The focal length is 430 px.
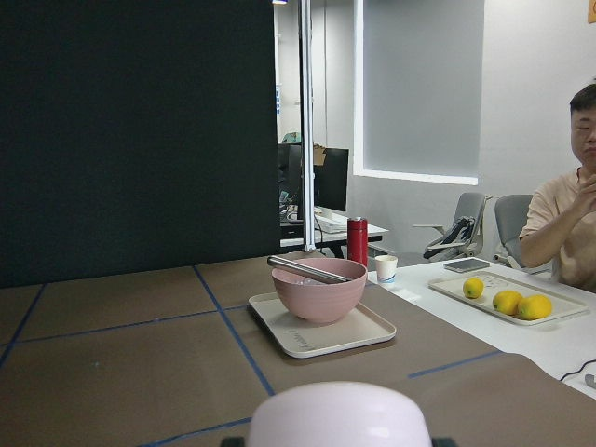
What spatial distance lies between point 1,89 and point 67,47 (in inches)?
7.80

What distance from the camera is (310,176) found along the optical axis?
1.394 m

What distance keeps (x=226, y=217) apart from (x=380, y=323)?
684 millimetres

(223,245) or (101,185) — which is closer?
(101,185)

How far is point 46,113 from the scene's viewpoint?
1.138 m

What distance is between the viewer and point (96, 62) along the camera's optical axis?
1.165 meters

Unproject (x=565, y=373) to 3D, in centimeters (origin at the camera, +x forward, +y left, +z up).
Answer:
(84.8, -52.7, -30.0)

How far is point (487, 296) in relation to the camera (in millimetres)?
1265

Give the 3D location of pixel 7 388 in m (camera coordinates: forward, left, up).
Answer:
(0.655, 0.446, -0.255)

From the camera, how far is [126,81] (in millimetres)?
1201

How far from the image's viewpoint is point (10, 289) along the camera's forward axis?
1.137 meters

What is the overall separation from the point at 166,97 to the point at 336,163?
1.125 meters

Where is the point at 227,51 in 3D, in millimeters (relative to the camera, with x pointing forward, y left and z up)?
(1303, 216, 516)

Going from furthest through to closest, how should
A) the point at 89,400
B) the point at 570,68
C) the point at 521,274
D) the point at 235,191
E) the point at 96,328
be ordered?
the point at 570,68 → the point at 521,274 → the point at 235,191 → the point at 96,328 → the point at 89,400

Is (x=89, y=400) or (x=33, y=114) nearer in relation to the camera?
(x=89, y=400)

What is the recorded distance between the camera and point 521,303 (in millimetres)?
1108

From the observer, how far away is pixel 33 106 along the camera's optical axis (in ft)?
3.688

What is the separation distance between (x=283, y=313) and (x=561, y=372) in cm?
56.7

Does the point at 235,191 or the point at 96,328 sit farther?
the point at 235,191

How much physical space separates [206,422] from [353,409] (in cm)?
50.8

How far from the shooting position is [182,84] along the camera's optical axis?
1.261 meters

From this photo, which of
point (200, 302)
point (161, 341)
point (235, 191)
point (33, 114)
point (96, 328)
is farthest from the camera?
point (235, 191)

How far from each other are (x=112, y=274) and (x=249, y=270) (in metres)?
0.398
